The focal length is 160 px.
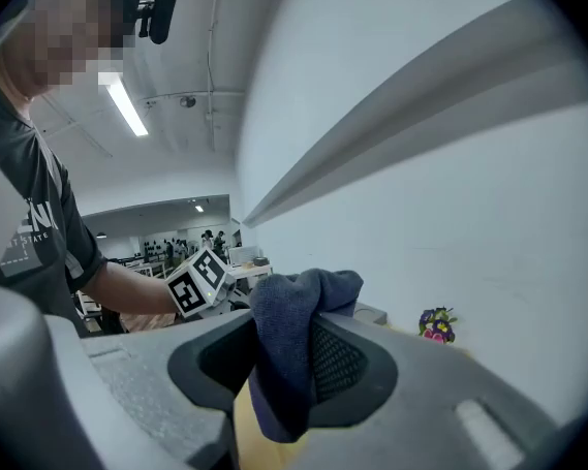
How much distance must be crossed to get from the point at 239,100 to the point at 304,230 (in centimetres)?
210.1

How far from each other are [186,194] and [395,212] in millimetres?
3249

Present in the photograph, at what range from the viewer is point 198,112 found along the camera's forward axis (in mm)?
1781

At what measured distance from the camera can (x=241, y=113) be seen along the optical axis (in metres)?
1.834

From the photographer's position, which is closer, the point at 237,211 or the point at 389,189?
the point at 389,189

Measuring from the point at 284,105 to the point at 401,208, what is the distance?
781 mm

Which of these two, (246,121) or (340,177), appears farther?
(246,121)

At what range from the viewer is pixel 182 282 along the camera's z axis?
0.192 meters

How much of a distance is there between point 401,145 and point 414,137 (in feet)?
0.167

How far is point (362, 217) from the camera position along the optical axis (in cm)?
62.3

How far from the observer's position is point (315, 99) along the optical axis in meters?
0.492

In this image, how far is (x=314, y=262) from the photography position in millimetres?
1015

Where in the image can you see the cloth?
(286, 355)

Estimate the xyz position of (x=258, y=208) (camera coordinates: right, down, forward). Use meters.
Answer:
(-0.392, -0.302, 1.703)

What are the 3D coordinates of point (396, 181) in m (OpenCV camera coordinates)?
(0.344, -0.179, 0.460)

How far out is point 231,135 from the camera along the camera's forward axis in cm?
243.5

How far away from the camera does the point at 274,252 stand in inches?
70.24

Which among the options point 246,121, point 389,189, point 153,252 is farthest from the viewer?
point 153,252
